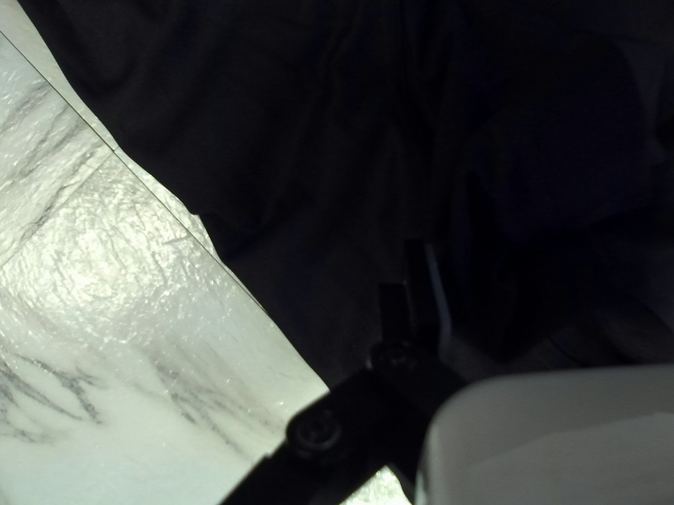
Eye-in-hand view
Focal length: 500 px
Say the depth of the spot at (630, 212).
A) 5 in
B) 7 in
B)
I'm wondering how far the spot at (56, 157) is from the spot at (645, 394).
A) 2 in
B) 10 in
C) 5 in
B)
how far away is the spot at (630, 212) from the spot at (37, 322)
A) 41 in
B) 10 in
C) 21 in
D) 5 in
B)
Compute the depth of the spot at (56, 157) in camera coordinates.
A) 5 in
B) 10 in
B)
